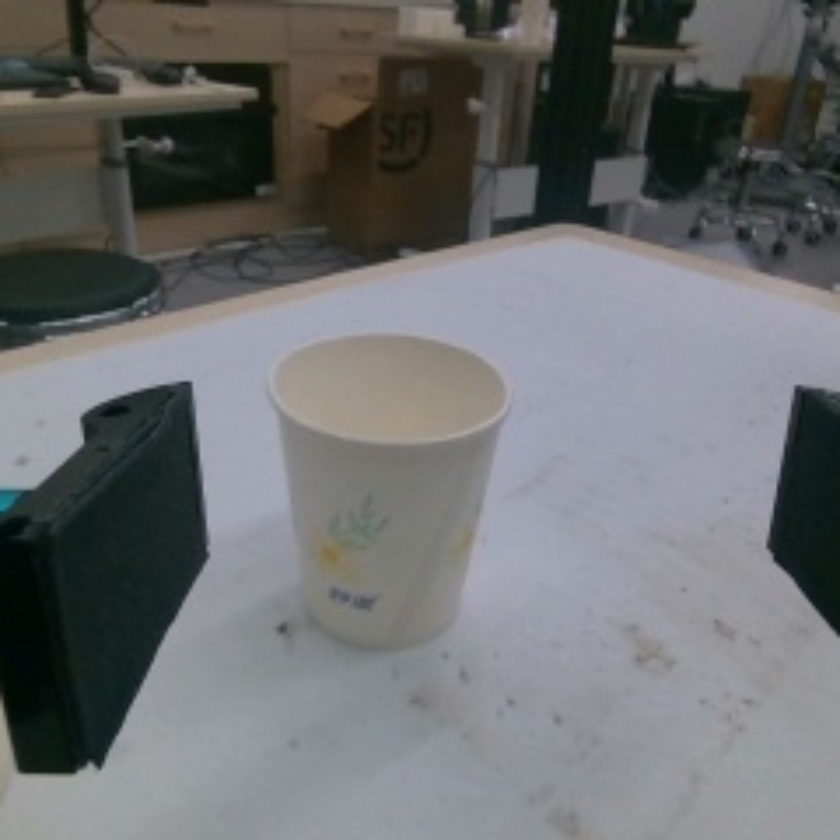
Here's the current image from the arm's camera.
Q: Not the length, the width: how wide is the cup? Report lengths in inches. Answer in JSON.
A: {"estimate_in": 2.2}
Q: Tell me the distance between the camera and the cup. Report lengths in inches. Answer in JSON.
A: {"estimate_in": 7.8}
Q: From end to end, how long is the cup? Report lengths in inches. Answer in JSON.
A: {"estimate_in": 3.9}
